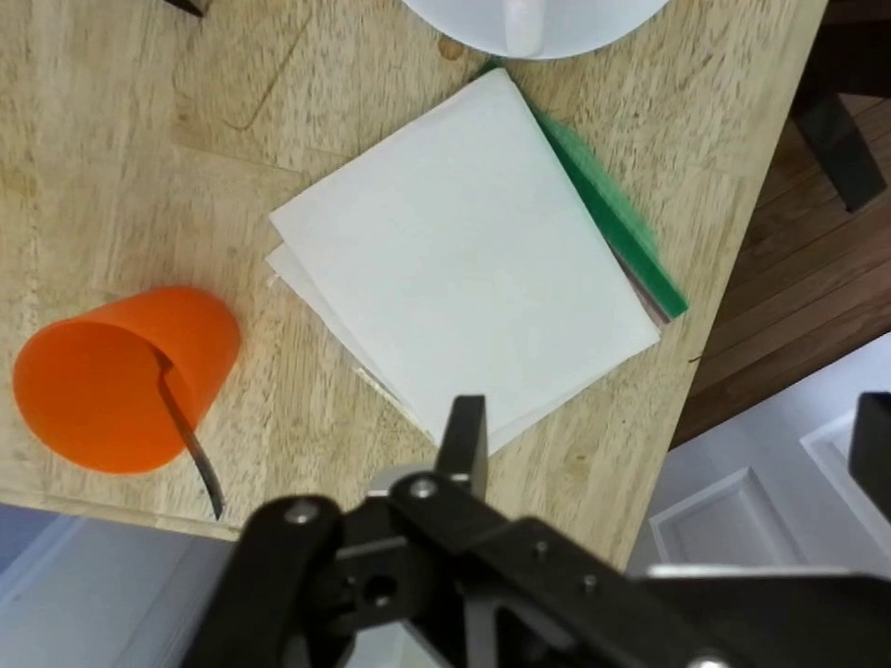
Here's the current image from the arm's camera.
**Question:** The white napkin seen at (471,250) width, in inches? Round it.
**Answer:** It measures about 6 in.

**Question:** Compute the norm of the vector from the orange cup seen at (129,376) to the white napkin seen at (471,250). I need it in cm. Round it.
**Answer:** approx 17 cm

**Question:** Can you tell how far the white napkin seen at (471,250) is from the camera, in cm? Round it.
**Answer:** 36 cm or so.

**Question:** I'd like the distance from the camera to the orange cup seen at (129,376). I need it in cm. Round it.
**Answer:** About 31 cm.

